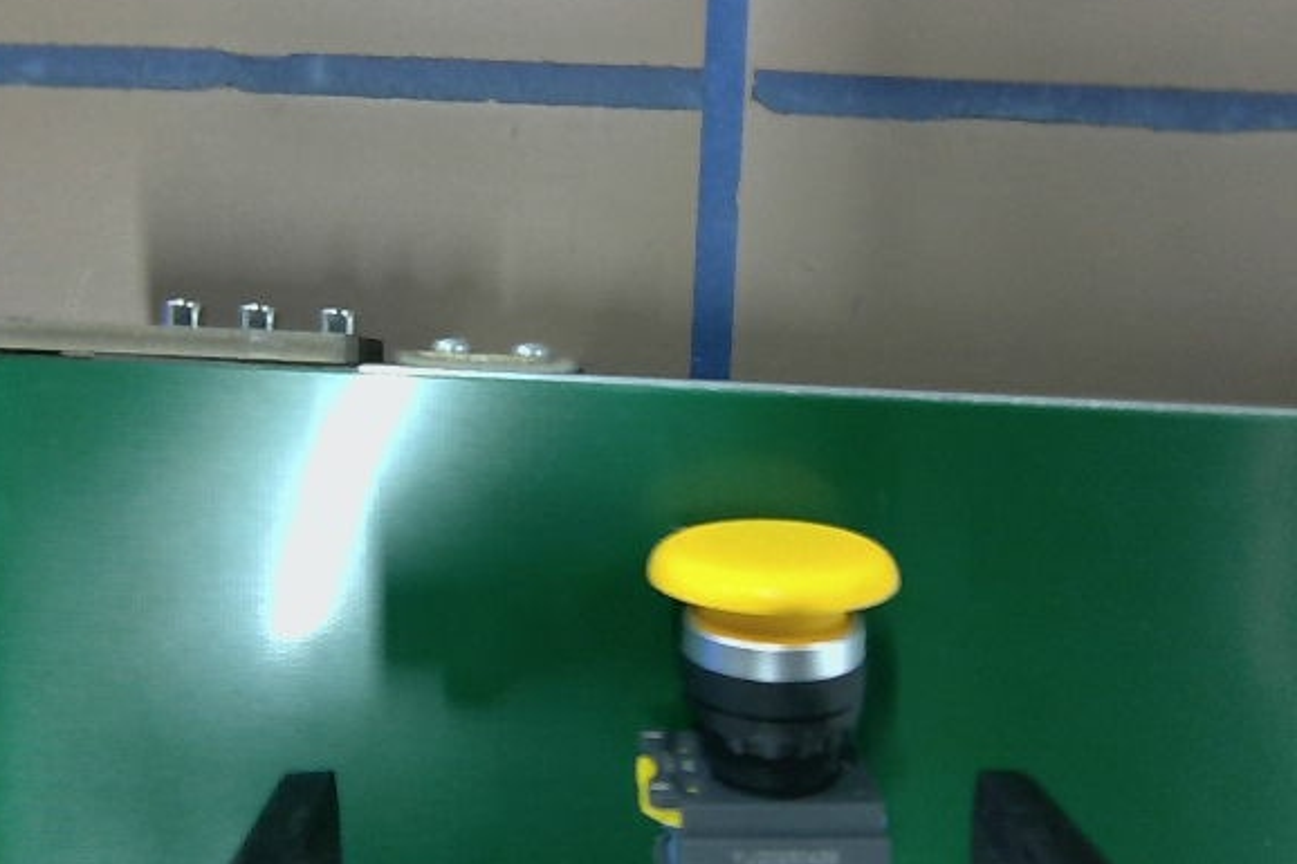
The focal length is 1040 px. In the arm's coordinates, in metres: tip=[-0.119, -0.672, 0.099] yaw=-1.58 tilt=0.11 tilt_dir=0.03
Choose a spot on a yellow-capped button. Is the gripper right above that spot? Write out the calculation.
Yellow-capped button: at (775, 582)
Spot straight below the gripper: (656, 737)
Offset right in the image ~ 0.021 m
Offset up in the image ~ 0.029 m
Image right, in the arm's axes = (cos(yaw), sin(yaw)) = (cos(-1.58), sin(-1.58)) = (-0.009, -1.000)
Image up, in the arm's axes = (-sin(yaw), cos(yaw)) = (1.000, -0.009)
Move = offset right * image right + offset up * image up = 0.021 * (-0.009, -1.000) + 0.029 * (1.000, -0.009) = (0.029, -0.021) m
New position = tip + move = (-0.119, -0.672) + (0.029, -0.021) = (-0.090, -0.693) m
Length of the move = sqrt(0.029**2 + (-0.021)**2) = 0.036 m
Lined up (within 0.02 m)? 0.036 >= 0.02, so no
